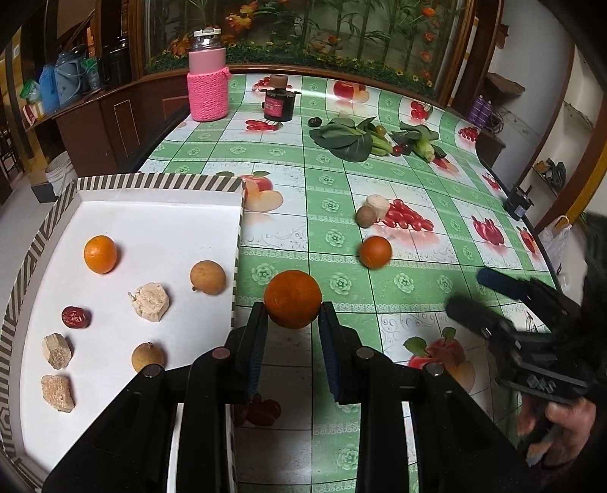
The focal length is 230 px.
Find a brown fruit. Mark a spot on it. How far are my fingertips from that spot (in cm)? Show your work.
Where the fingertips would meet: at (291, 309), depth ~ 13.1 cm
Brown fruit: at (365, 216), depth ~ 24.0 cm
Forward = object depth - fingertip depth = 24.0 - 13.1 = 10.9 cm
Right of the fingertips ~ 7.8 cm
Down from the fingertips ~ -6.9 cm
Total distance = sqrt(forward**2 + right**2 + down**2) = sqrt(10.9**2 + 7.8**2 + (-6.9)**2) = 15.1 cm
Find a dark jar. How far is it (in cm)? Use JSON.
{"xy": [279, 101], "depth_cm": 36.7}
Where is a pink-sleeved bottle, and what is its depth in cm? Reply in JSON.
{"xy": [208, 82], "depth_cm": 31.3}
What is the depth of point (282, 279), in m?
0.118
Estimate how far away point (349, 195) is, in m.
0.282
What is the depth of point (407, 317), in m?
0.188
